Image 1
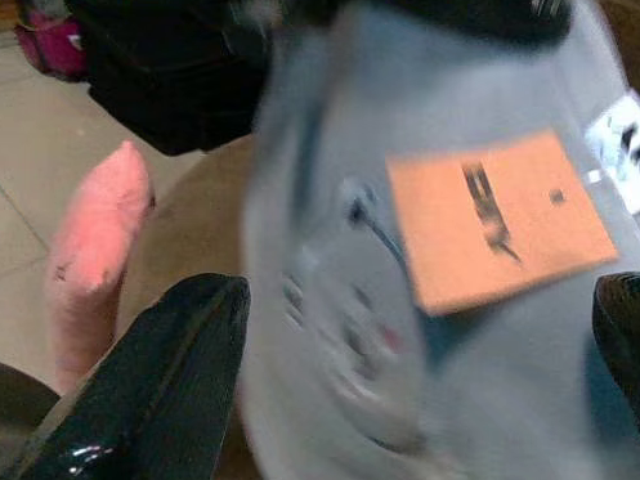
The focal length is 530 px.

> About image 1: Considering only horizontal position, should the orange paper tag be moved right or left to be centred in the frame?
left
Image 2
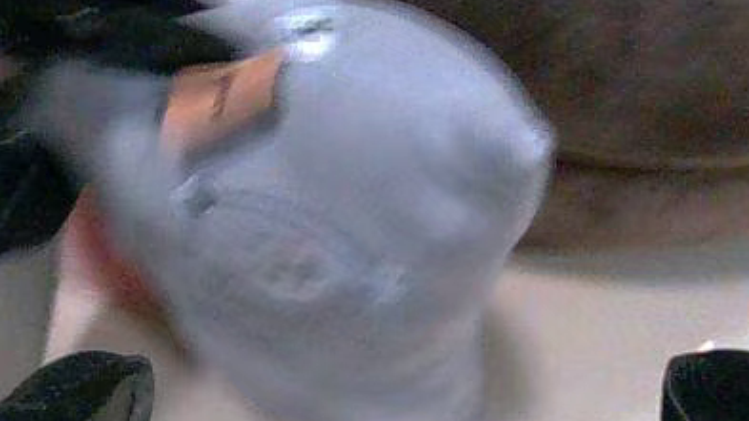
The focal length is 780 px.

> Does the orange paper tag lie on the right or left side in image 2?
left
